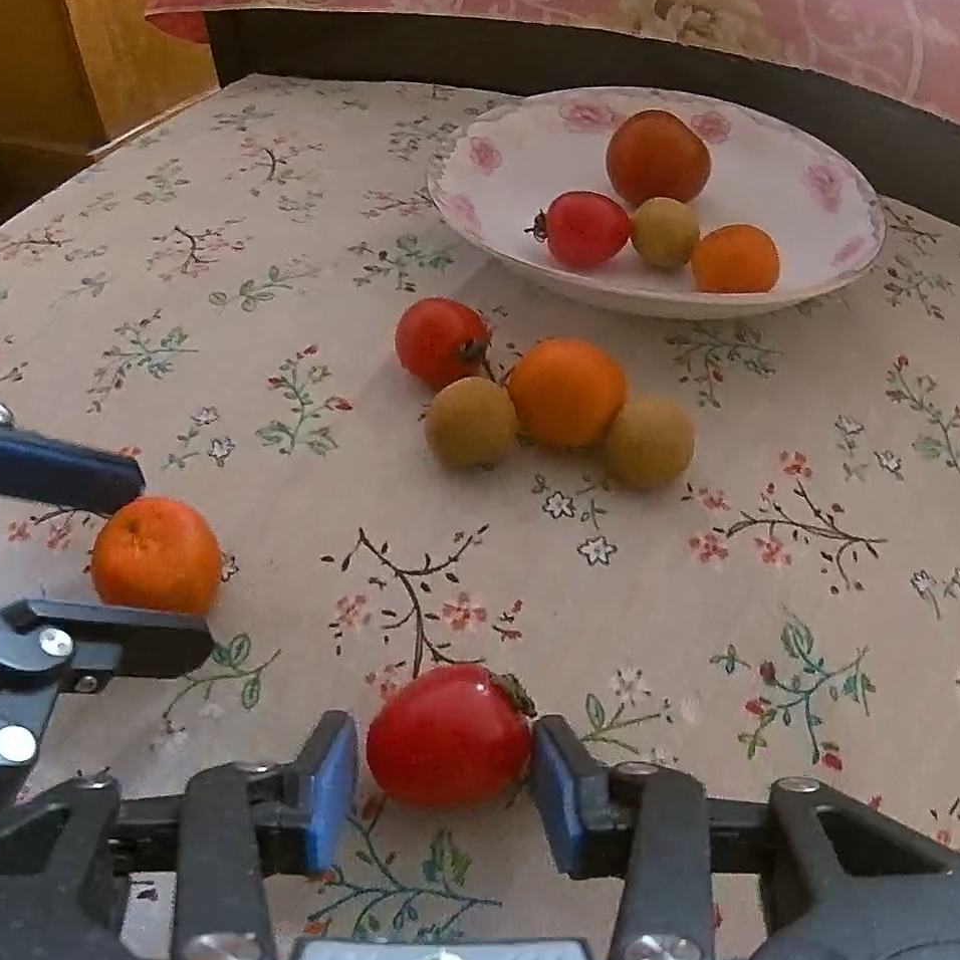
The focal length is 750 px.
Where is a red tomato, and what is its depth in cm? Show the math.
Location: (450, 737)
Edge pixels: (380, 790), (514, 698)
Apparent span = sqrt((514 - 380)^2 + (790 - 698)^2) = 163 px
Physical span: about 3.2 cm
Depth = focal length * physical span / apparent span = 750 * 3.2 / 163 = 14.7 cm
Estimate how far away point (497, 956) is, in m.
0.054
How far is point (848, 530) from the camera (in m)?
0.193
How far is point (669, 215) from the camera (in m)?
0.244
